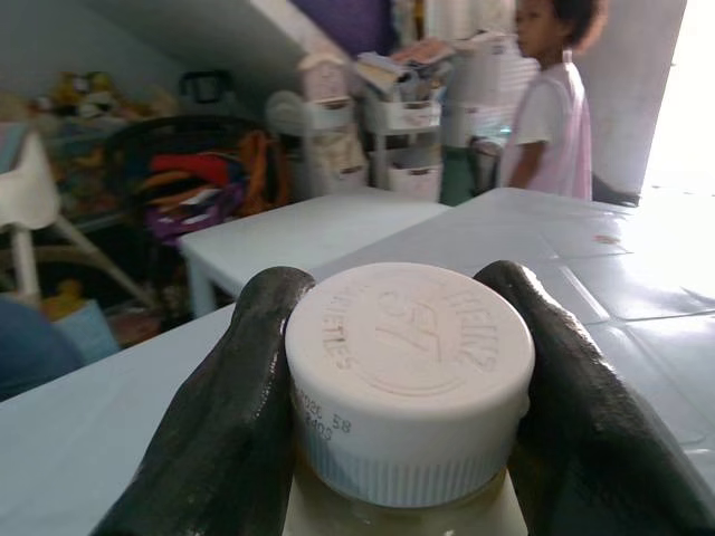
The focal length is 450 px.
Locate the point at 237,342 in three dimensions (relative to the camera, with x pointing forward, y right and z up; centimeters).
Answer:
(6.6, -1.8, -1.2)

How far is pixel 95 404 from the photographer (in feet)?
0.81

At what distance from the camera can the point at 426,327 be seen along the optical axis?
0.07 meters

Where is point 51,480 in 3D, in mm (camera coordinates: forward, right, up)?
(203, -138, -98)

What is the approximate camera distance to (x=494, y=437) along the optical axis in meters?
0.06

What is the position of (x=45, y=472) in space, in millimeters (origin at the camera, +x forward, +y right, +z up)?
(207, -143, -96)

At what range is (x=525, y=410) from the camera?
0.07 m

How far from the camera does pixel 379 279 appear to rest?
8.0 cm

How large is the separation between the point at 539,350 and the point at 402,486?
28mm

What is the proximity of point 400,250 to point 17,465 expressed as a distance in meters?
0.33

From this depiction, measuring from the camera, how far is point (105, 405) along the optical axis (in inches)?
9.70

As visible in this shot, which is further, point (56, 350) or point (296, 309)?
point (56, 350)

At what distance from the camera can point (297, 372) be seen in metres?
0.06

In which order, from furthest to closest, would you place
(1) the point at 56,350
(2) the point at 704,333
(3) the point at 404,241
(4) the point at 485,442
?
(1) the point at 56,350 > (3) the point at 404,241 > (2) the point at 704,333 > (4) the point at 485,442

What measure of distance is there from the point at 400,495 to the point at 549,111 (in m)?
1.09

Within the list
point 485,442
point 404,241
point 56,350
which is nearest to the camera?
point 485,442

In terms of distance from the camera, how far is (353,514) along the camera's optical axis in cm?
6.6

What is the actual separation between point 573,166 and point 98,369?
1055 mm

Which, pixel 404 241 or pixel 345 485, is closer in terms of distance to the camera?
pixel 345 485

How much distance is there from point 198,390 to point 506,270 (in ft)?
0.19

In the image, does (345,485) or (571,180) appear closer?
(345,485)

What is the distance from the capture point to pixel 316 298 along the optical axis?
0.245 feet
